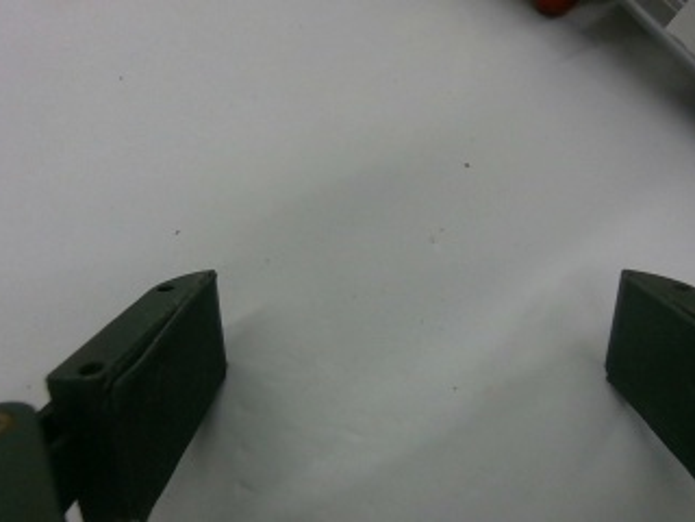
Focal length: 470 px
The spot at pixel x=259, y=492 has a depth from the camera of 10 centimetres.
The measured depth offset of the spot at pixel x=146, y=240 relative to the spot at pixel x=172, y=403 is 5 centimetres.
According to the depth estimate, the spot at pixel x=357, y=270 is 12 centimetres from the camera.
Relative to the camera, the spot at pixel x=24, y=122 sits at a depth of 15 centimetres.
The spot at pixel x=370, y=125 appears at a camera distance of 15 centimetres.
